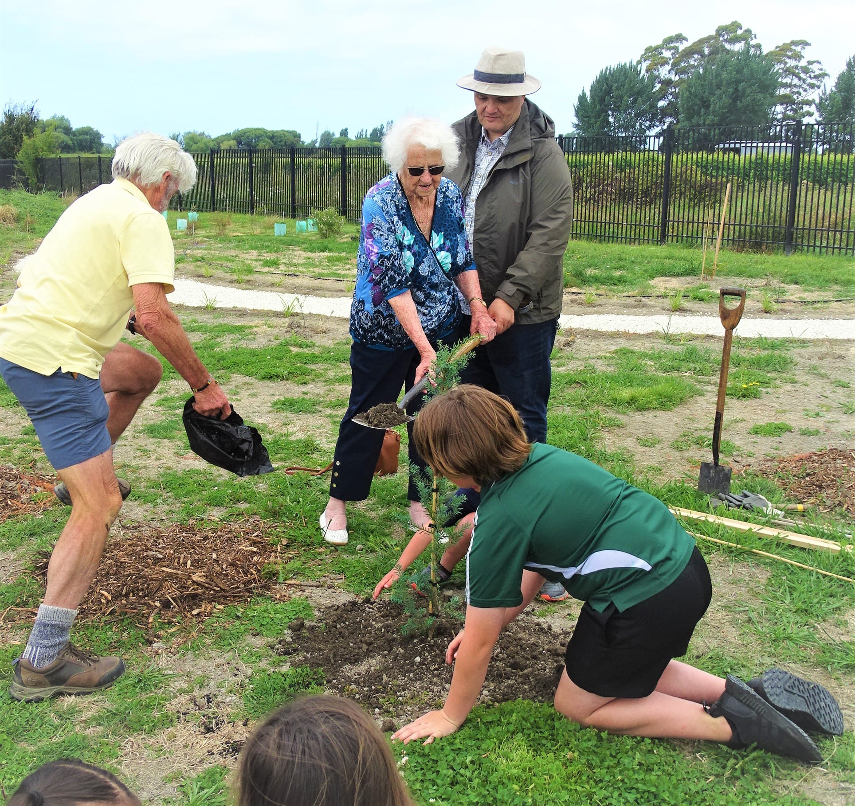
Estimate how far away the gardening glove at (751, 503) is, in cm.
443.0
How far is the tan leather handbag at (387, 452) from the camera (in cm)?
426.2
